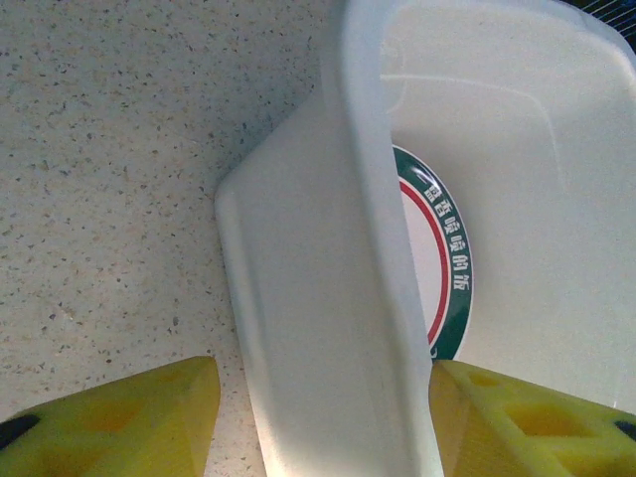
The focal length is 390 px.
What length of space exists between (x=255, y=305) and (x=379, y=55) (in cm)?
14.9

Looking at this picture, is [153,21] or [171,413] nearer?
[171,413]

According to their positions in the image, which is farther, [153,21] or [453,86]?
[153,21]

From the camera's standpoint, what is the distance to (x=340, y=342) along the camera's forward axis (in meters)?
0.142

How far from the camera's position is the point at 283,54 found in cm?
29.9

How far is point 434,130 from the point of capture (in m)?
0.271

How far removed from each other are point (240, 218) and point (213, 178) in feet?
0.184

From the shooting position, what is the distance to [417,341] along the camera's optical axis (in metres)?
0.101

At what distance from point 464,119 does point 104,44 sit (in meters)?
0.230

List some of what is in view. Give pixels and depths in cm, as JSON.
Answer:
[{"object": "top plate", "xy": [452, 249], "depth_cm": 30.3}]

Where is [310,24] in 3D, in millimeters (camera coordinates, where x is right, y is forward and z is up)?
(-6, 317, 176)

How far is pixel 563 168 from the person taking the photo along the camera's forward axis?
0.253 metres

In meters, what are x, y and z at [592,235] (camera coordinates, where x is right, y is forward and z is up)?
(0.178, 0.248, 0.002)

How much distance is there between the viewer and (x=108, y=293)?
0.219m

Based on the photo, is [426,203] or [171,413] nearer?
[171,413]

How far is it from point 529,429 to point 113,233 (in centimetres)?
22.3

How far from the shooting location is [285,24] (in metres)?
0.303

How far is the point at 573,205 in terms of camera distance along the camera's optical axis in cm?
25.4
